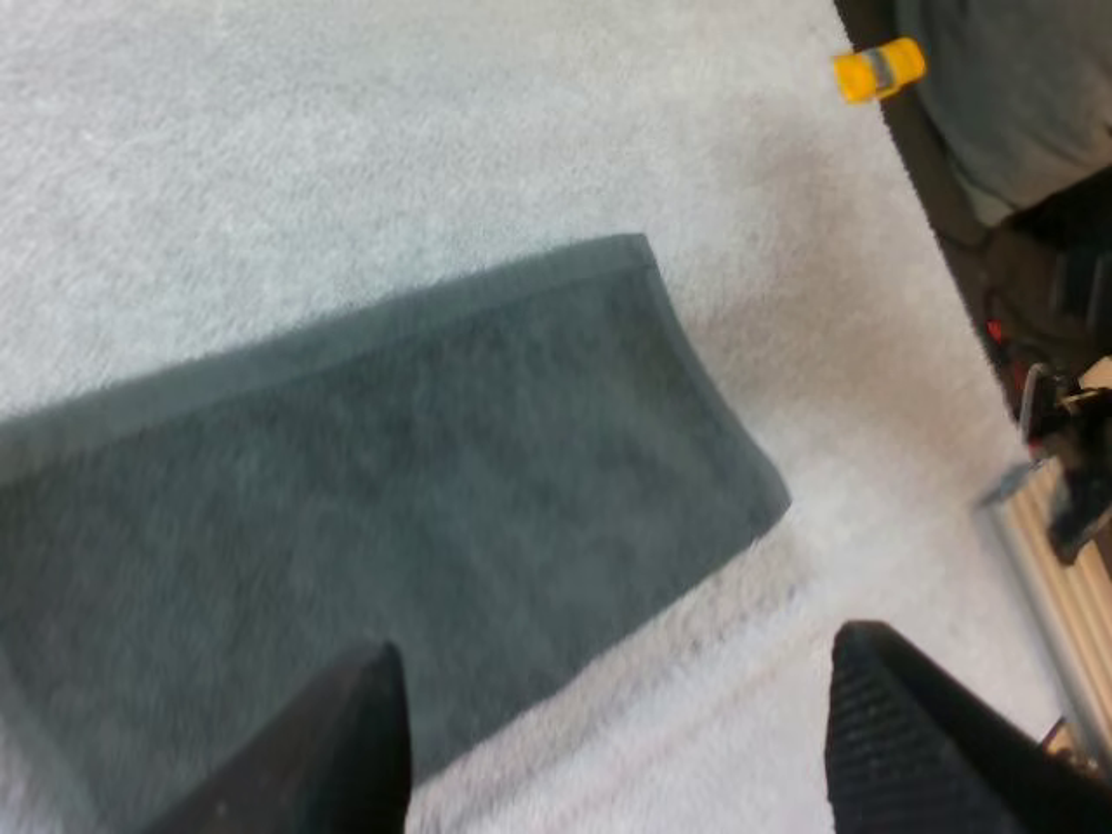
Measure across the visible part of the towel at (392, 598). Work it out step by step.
Real size ~ 14.2 cm
Endpoints: (307, 329), (446, 765)
Size in the image = sqrt((446 - 307)**2 + (765 - 329)**2) = 458 px
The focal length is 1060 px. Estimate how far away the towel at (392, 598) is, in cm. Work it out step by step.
Depth = focal length * real size / size in the image = 1060 * 14.2 / 458 = 32.9 cm
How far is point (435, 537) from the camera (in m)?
0.34
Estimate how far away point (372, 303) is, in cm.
35.2
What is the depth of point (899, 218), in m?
0.61
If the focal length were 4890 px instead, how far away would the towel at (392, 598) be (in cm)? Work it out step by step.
Depth = focal length * real size / size in the image = 4890 * 14.2 / 458 = 151.6 cm
